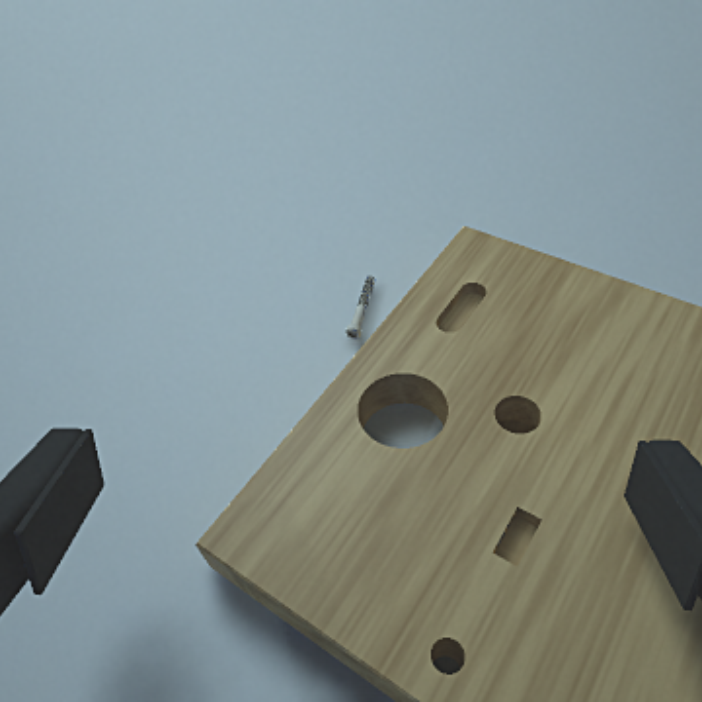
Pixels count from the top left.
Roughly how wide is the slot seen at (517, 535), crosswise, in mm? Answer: 6
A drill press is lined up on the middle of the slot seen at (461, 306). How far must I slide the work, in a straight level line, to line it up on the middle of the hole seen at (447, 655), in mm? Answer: 90
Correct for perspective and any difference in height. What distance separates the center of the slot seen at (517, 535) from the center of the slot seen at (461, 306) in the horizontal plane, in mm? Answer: 66
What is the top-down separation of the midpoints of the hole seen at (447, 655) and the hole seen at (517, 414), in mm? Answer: 57
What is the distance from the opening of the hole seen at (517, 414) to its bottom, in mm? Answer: 11
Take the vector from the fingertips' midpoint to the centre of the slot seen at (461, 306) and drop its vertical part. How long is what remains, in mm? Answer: 63
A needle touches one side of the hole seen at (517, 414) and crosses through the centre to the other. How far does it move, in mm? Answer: 11
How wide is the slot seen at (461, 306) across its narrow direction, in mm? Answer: 7
